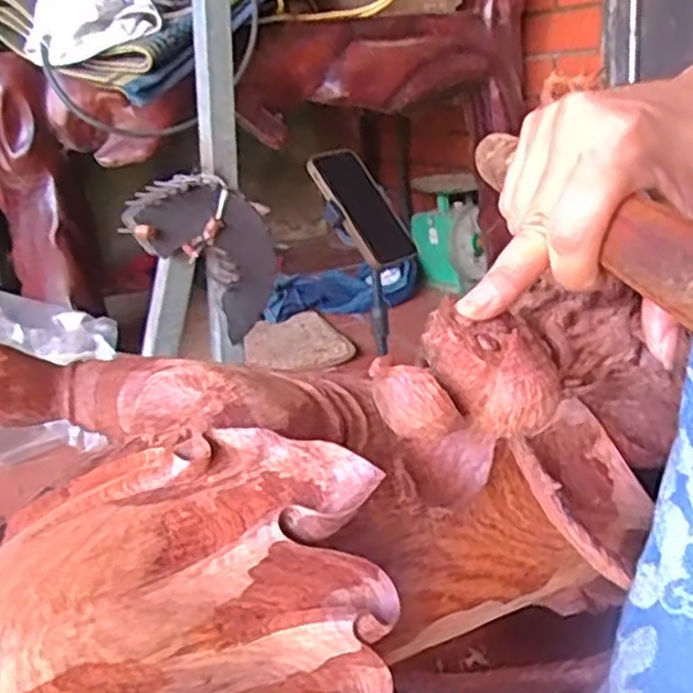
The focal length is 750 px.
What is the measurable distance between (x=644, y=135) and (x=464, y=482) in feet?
0.465

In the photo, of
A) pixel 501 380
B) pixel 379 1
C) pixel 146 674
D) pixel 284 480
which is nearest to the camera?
pixel 146 674

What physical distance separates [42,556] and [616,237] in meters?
0.205

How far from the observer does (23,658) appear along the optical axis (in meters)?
0.173

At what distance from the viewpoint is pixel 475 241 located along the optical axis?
1.328 meters

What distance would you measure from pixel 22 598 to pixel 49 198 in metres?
0.844

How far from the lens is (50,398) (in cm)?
27.2

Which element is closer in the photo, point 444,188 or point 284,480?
point 284,480

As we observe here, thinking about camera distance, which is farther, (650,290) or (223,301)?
(223,301)

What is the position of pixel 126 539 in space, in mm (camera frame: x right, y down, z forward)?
(-58, 50, 198)

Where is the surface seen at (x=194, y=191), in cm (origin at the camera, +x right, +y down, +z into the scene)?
(-12.2, -12.5, 59.1)

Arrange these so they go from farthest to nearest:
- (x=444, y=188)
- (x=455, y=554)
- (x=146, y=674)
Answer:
1. (x=444, y=188)
2. (x=455, y=554)
3. (x=146, y=674)

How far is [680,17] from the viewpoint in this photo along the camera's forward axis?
989 mm

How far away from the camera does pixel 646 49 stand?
103.5cm

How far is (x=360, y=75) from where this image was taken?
1012 mm

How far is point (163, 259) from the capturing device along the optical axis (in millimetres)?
604

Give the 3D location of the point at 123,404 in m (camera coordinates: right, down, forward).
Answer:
(-0.080, 0.021, 0.267)

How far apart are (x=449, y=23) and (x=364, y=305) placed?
0.472 m

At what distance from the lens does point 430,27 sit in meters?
1.049

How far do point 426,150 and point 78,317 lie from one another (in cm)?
76.5

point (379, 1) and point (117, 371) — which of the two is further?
point (379, 1)

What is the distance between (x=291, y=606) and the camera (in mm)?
215

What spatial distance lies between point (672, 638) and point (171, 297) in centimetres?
46.0
